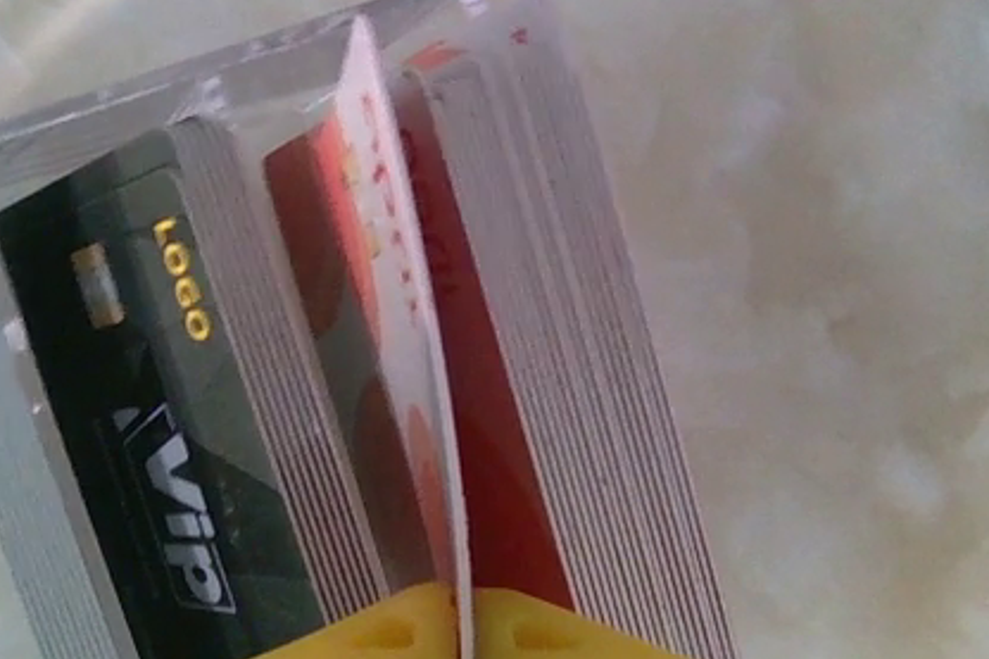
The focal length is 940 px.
Q1. Is the black card at x=162, y=415 too far for the gripper's fingertips, given they can travel 4 inches at most? Yes or no?
A1. No.

Q2. For a robot that picked up the thin red-and-white card at x=400, y=224, which way would it carry it to reach the black card at x=162, y=415, left or right in the frame?
A2. left

Q3. Toward the black card at x=162, y=415 in the image: is the thin red-and-white card at x=400, y=224 moved up or down?
A3. down

